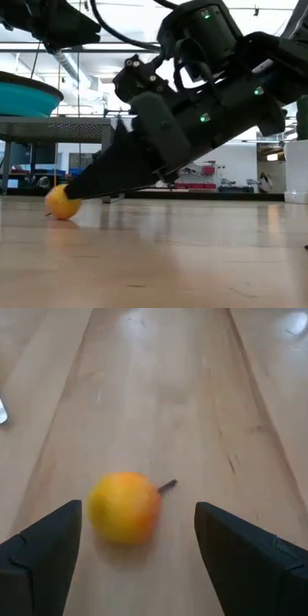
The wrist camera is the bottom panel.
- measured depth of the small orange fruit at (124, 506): 115mm
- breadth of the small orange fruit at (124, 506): 33mm
